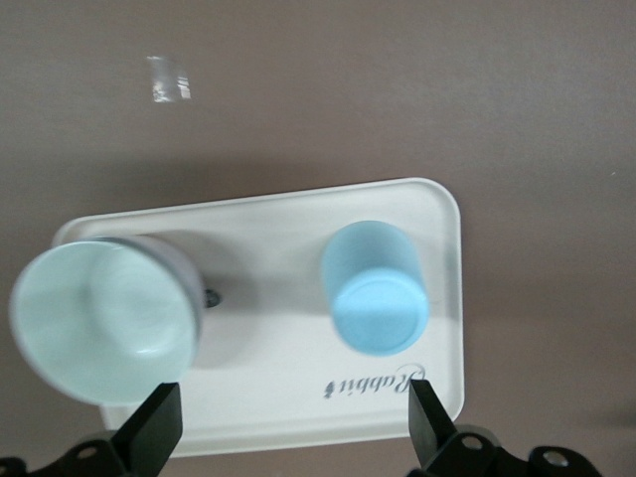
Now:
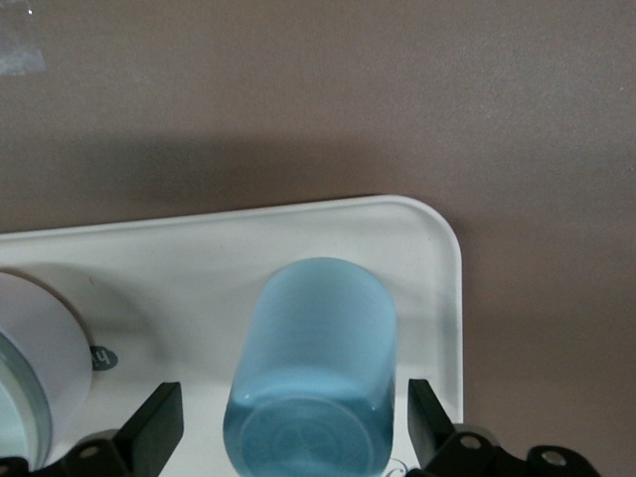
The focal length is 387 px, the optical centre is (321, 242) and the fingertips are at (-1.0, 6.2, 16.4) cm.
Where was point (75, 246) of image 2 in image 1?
[198, 217]
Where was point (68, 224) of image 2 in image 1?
[193, 201]
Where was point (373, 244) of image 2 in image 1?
[401, 210]
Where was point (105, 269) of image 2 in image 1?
[219, 233]
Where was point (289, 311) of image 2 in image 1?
[357, 247]
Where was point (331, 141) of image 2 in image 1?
[374, 144]
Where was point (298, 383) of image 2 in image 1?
[376, 274]
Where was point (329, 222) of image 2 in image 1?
[371, 196]
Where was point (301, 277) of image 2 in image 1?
[357, 230]
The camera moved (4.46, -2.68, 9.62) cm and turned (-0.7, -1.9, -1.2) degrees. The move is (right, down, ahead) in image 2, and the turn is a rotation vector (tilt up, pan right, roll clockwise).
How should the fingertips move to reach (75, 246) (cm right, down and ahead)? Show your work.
In image 1: (198, 217)
Lens distortion: small
Corrected for the turn = (198, 217) rotated by (0.7, 1.9, 1.2) degrees = (212, 210)
Parallax in x = 212 - 75 = 137 px
Pixels from centre = 212 - 321 = -109 px
Depth = (focal length * move right - pixels from centre * move ahead) / parallax = (387 * 4.46 - (-109) * 9.62) / 137 = (1726.02 - (-1048.58)) / 137 = 2774.6 / 137 = 20.3 cm
Right of the camera ≈ -13.1 cm
Down from the camera ≈ 0.2 cm
From the fingertips = (right, down, depth) - fingertips = (-13.1, 0.2, 20.3) - (-1.0, 6.2, 16.4) = (-12.1, -6.0, 3.9) cm
Would the fingertips close on that exact spot? no
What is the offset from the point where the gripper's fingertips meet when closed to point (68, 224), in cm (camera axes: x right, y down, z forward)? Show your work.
In image 1: (193, 201)
Lens distortion: small
Corrected for the turn = (193, 201) rotated by (0.7, 1.9, 1.2) degrees = (208, 194)
Parallax in x = 208 - 68 = 140 px
Pixels from centre = 208 - 321 = -113 px
Depth = (focal length * move right - pixels from centre * move ahead) / parallax = (387 * 4.46 - (-113) * 9.62) / 140 = (1726.02 - (-1087.06)) / 140 = 2813.08 / 140 = 20.1 cm
Right of the camera ≈ -13.3 cm
Down from the camera ≈ -1.0 cm
From the fingertips = (right, down, depth) - fingertips = (-13.3, -1.0, 20.1) - (-1.0, 6.2, 16.4) = (-12.3, -7.2, 3.7) cm
Would the fingertips close on that exact spot? no
